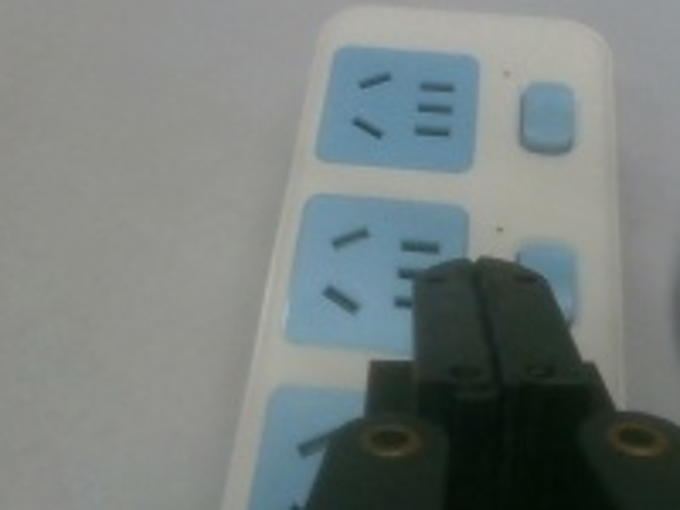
As the crow flies, pixel (348, 294) to the power strip at (402, 117) is 5 cm.
Pixel (8, 416) has a depth from the camera of 17 cm.
distance from pixel (399, 229) to pixel (39, 198) is roughly 10 cm
